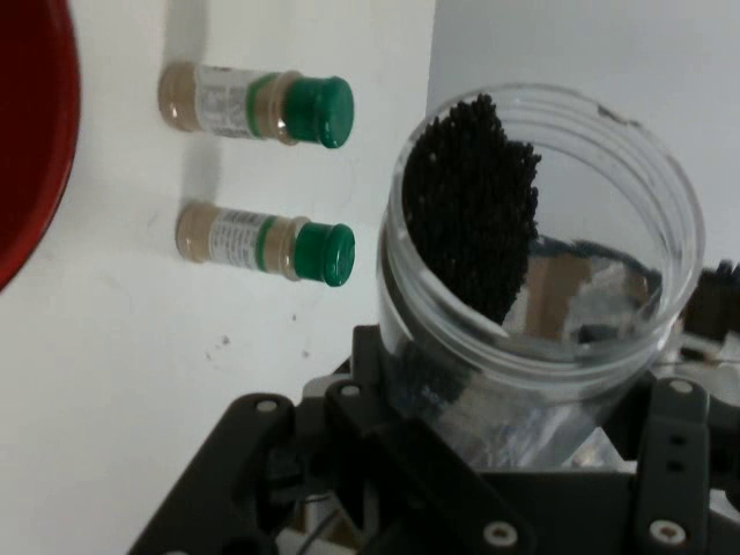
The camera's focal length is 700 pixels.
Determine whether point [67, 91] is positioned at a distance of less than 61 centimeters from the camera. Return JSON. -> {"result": true}
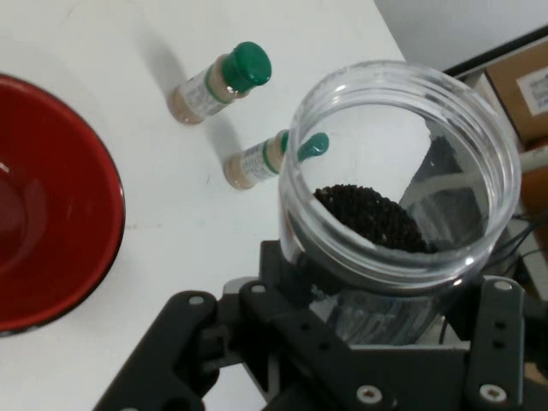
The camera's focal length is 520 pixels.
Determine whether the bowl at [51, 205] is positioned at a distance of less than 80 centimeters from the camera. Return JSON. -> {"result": true}
